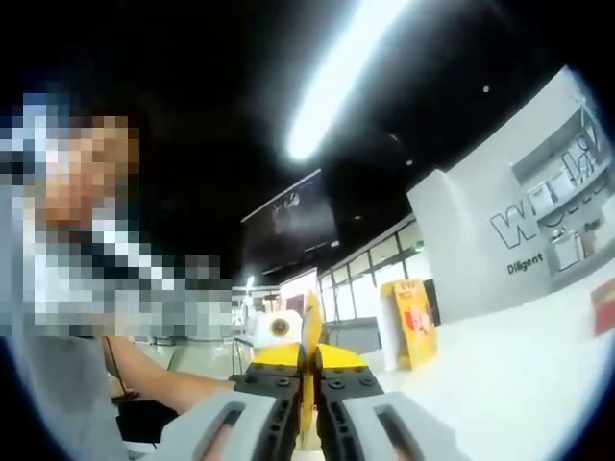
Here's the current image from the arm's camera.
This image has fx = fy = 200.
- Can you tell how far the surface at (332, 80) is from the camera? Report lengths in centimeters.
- 120 centimeters
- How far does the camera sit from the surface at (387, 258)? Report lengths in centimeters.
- 389 centimeters
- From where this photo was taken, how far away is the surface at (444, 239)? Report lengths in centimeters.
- 223 centimeters
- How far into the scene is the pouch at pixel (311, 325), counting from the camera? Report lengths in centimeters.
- 11 centimeters
